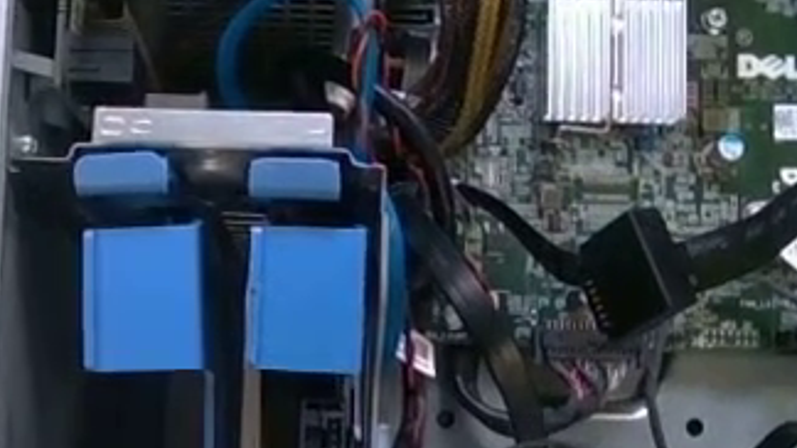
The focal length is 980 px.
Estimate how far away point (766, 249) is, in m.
0.304
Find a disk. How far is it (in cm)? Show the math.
Location: (308, 301)
Opposite edges: (304, 369), (309, 226)
Size in the image = sqrt((309 - 304)^2 + (369 - 226)^2) = 143 px
Actual size: about 2.6 cm
Distance from the camera = focal length * actual size / size in the image = 980 * 2.6 / 143 = 17.8 cm
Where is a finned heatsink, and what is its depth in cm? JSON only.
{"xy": [618, 55], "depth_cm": 30.3}
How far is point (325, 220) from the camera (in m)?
0.180
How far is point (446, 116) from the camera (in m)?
0.245
